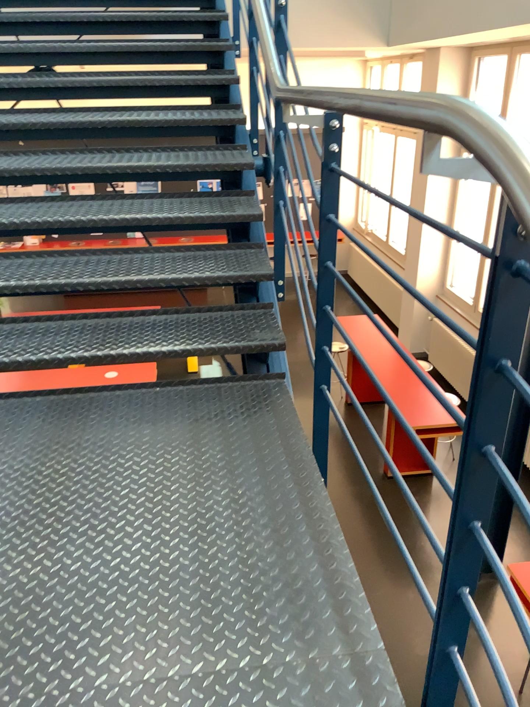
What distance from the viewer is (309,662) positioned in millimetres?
1126

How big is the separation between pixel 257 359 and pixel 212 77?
5.76 ft

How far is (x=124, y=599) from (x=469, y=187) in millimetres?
1056

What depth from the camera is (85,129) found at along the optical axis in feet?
9.66

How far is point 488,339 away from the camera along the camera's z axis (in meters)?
0.78

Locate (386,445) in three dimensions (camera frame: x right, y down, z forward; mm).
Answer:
(268, 216, 1294)

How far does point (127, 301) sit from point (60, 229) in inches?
19.7

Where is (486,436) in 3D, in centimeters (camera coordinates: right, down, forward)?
(31, 13, 83)

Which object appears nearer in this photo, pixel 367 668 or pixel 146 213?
pixel 367 668

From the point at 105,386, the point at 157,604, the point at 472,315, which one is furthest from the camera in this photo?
the point at 105,386

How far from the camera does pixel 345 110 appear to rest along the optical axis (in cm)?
88

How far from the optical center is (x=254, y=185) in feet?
8.63

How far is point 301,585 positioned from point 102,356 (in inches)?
43.2

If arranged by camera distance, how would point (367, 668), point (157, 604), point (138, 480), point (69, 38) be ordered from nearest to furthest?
point (367, 668), point (157, 604), point (138, 480), point (69, 38)

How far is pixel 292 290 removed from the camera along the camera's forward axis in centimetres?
214

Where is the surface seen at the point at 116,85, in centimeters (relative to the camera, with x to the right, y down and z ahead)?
(-80, -141, 320)

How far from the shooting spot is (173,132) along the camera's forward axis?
9.94 feet

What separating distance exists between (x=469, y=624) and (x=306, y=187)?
1.41 meters

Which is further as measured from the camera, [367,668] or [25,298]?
[25,298]

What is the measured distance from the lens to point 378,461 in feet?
4.43

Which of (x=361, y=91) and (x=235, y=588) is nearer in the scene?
(x=361, y=91)

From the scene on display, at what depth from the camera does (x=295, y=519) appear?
150cm

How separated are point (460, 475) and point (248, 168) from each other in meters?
2.09
